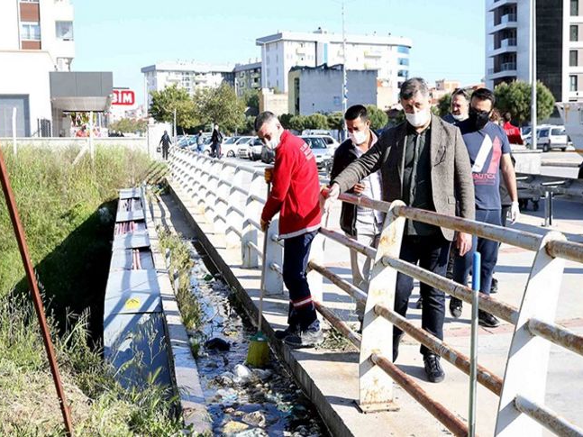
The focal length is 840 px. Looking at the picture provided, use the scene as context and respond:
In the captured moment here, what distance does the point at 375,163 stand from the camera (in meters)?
5.78

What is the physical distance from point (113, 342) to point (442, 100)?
72285 mm

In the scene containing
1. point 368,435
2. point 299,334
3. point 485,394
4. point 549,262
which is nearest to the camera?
point 549,262

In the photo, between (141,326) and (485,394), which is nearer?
(485,394)

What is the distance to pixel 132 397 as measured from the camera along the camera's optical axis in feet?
17.4

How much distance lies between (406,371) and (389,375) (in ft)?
3.20

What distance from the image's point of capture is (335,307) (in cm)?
771

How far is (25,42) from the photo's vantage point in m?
56.4

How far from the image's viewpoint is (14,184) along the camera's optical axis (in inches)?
821

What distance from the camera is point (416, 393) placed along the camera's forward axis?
13.9 ft

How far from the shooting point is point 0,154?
3.43 meters

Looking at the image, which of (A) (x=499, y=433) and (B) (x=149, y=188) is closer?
(A) (x=499, y=433)

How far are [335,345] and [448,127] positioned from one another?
6.08ft

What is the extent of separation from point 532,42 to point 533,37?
302 millimetres

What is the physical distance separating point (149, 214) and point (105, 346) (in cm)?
875

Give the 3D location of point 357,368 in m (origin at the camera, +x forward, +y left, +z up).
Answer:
(5.60, -0.44, -1.00)

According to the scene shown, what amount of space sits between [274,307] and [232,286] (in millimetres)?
1987

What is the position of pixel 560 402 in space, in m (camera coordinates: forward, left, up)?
(5.02, -1.60, -1.10)

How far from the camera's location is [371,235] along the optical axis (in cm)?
715

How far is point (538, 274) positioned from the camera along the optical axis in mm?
3136

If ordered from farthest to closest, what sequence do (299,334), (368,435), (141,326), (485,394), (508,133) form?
(508,133) > (141,326) > (299,334) > (485,394) > (368,435)

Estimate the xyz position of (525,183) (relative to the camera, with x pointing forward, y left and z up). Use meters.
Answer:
(17.70, -4.93, 0.74)

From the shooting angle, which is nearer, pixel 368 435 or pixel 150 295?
pixel 368 435
